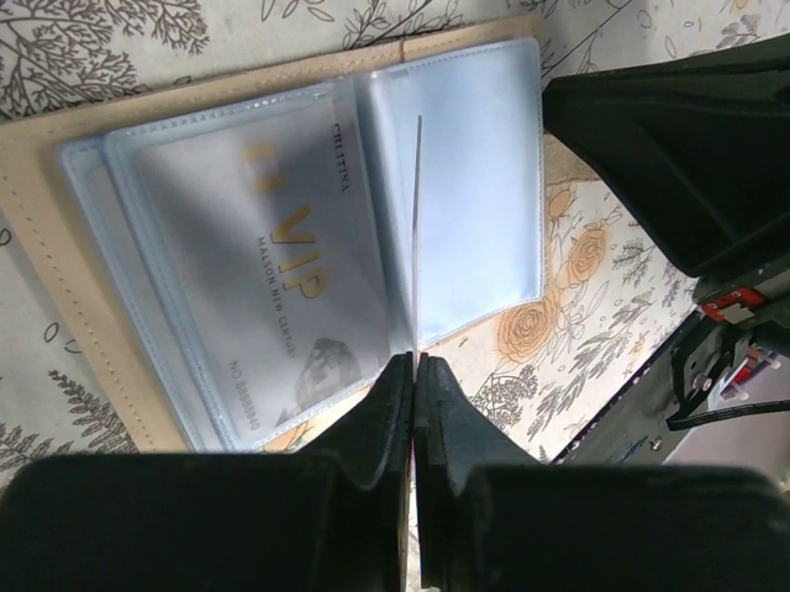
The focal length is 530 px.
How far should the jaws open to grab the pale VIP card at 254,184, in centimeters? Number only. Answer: 5.6
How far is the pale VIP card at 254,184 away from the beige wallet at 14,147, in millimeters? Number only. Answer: 49
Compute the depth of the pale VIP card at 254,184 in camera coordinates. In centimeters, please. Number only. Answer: 13.3
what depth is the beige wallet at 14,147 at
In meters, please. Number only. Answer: 0.106
